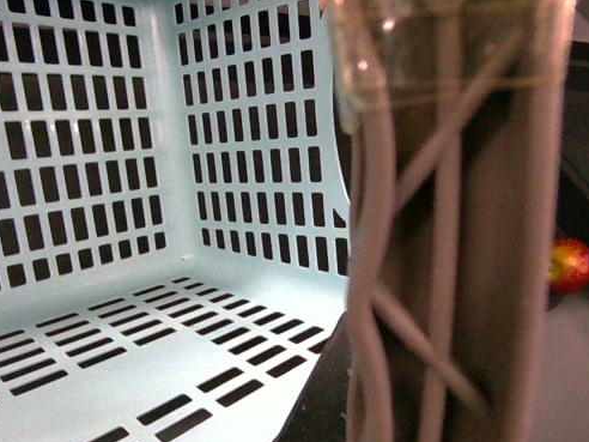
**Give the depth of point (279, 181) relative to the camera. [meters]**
Approximately 0.310 m.

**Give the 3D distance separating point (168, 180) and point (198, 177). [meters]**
approx 0.022 m

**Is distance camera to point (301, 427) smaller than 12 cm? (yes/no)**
Yes

